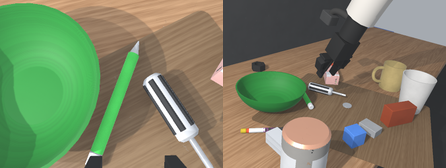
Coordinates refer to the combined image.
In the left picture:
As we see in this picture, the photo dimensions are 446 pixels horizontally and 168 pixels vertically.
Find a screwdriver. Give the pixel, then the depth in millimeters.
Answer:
(175, 114), 184 millimeters

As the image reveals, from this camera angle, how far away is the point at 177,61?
224mm

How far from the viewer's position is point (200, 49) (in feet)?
0.74

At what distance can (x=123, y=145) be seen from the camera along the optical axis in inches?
8.04

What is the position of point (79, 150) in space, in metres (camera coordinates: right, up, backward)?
(-0.033, -0.069, -0.208)

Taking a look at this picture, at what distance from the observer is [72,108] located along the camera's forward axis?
211mm

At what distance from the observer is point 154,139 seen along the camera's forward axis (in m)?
0.20

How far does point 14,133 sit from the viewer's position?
0.703ft

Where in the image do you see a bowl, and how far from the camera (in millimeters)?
[6, 94], 230 millimeters

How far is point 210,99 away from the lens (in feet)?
0.68

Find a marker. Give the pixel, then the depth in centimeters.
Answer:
(115, 103), 20.4 centimeters

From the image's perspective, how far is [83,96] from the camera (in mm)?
206

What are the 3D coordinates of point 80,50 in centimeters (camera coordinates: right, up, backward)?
(-3.2, 3.5, -20.8)
